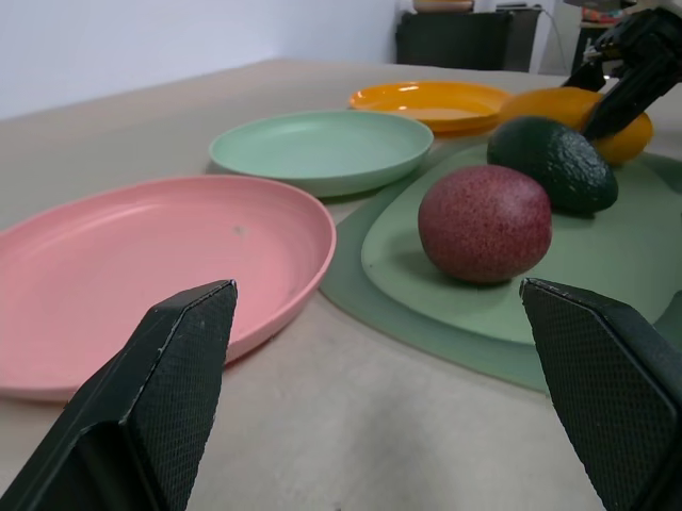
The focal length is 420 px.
- nearer to lens (pixel (573,397) / pixel (9,356)): pixel (573,397)
- 3D distance between pixel (9,356) and pixel (98,261) (mm): 76
- viewer distance to pixel (510,299) (mm): 196
